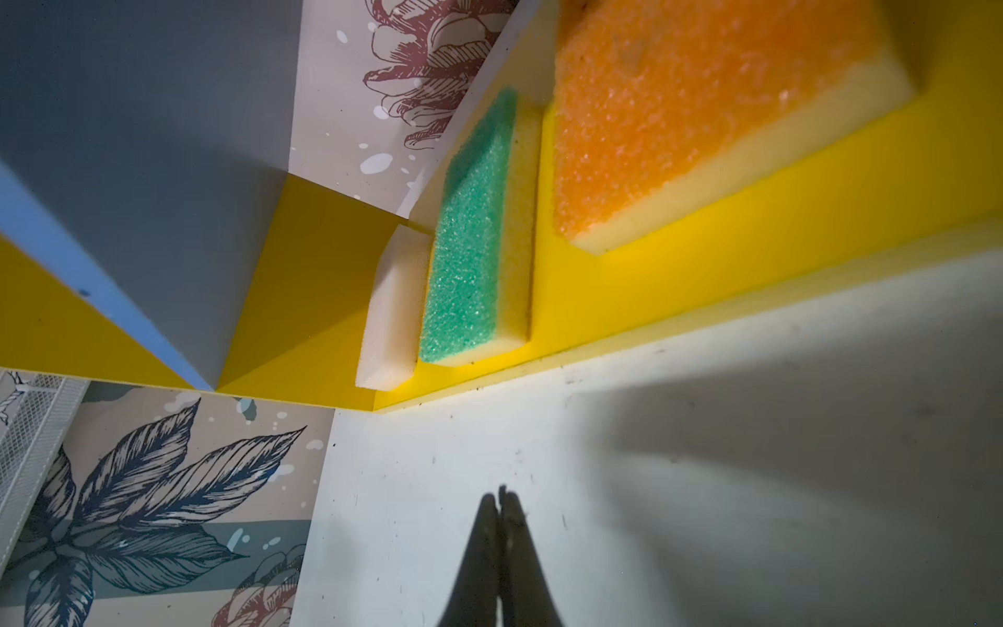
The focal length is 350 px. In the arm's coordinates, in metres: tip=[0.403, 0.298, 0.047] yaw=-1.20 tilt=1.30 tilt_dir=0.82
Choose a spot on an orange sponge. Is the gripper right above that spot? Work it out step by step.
Orange sponge: pixel (705, 90)
Going straight down, the gripper lands at: (587, 516)
Gap right in the image ≈ 0.083 m
Gap up in the image ≈ 0.061 m
Image right, in the arm's axes = (cos(yaw), sin(yaw)) = (cos(-1.20), sin(-1.20)) = (0.362, -0.932)
Image up, in the arm's axes = (-sin(yaw), cos(yaw)) = (0.932, 0.362)
Move = gap right × image right + gap up × image up = 0.083 × (0.362, -0.932) + 0.061 × (0.932, 0.362) = (0.087, -0.055) m
Goal = tip + move = (0.403, 0.298) + (0.087, -0.055) = (0.490, 0.243) m
Length of the move = √(0.087² + (-0.055)²) = 0.103 m
Lined up (within 0.02 m)? 0.103 ≥ 0.02, so no
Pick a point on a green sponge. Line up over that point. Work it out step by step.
Green sponge: pixel (475, 325)
Going straight down, the gripper lands at: (587, 516)
Gap right in the image ≈ -0.010 m
Gap up in the image ≈ 0.059 m
Image right, in the arm's axes = (cos(yaw), sin(yaw)) = (cos(-1.20), sin(-1.20)) = (0.362, -0.932)
Image up, in the arm's axes = (-sin(yaw), cos(yaw)) = (0.932, 0.362)
Move = gap right × image right + gap up × image up = -0.010 × (0.362, -0.932) + 0.059 × (0.932, 0.362) = (0.051, 0.031) m
Goal = tip + move = (0.403, 0.298) + (0.051, 0.031) = (0.454, 0.329) m
Length of the move = √(0.051² + 0.031²) = 0.060 m
Lined up already (within 0.02 m)? 0.060 ≥ 0.02, so no
